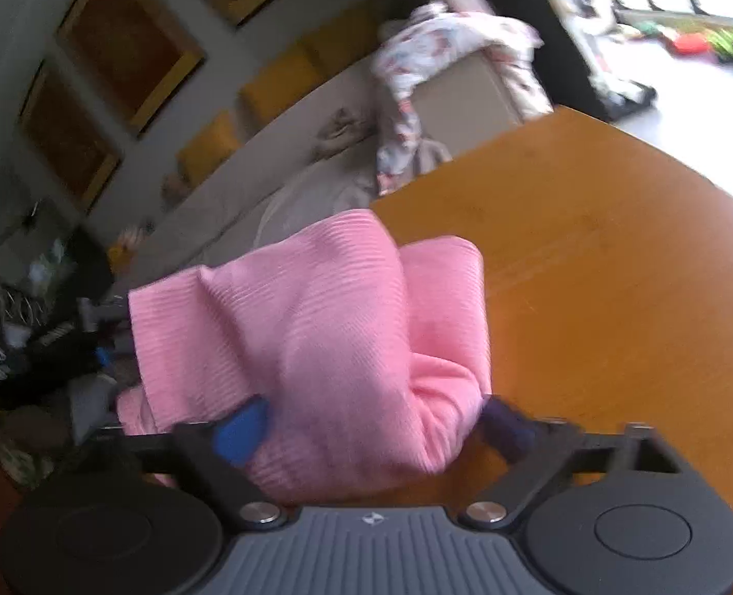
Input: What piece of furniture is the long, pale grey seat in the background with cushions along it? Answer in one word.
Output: Sofa
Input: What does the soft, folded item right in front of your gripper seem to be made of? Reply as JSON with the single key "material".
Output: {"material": "fabric"}
Input: What is the depth value of the point at x=361, y=155?
Output: The estimated depth of the point at x=361, y=155 from the camera is 1.110 m.
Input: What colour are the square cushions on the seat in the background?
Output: Mustard yellow
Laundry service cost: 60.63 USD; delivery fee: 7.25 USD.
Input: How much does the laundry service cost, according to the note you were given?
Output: The laundry service costs 60.63 USD.
